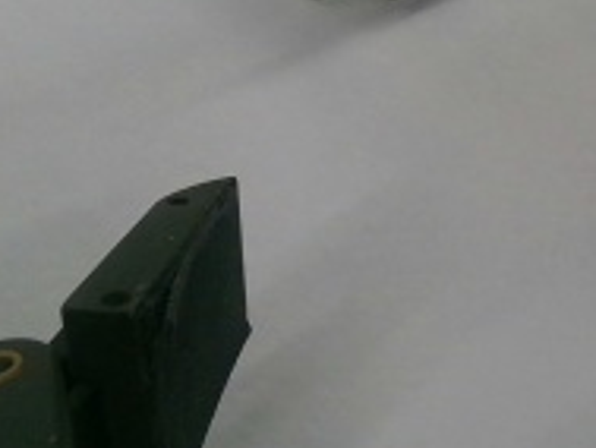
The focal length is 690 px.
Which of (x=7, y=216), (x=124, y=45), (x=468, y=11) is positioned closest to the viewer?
(x=7, y=216)

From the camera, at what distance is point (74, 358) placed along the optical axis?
7.2cm

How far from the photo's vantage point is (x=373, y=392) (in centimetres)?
14.8

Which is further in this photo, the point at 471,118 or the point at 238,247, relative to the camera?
the point at 471,118

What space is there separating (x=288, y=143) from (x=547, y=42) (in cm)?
10.4

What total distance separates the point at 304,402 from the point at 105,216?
5.9 cm

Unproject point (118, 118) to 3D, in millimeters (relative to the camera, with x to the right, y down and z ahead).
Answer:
(-42, -25, 168)

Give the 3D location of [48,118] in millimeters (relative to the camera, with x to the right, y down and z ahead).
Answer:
(-56, -24, 164)

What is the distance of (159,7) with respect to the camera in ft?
0.618

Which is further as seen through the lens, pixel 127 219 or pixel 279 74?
pixel 279 74

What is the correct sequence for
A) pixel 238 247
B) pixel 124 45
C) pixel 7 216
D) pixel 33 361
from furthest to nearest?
pixel 124 45 → pixel 7 216 → pixel 238 247 → pixel 33 361

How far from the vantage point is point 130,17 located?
0.185 meters

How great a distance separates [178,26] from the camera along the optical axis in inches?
7.35

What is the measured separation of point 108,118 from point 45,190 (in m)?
0.024

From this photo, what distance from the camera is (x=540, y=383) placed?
158mm

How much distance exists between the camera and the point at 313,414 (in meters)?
0.144

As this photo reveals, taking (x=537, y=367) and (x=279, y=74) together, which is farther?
(x=279, y=74)

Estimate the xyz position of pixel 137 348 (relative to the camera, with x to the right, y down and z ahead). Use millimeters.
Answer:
(-15, 12, 70)

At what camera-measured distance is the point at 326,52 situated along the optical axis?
195mm

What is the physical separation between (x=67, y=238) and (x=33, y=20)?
61mm

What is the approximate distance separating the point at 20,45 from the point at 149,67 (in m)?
0.030

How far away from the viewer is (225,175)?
16.7cm

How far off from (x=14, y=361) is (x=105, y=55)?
119 mm
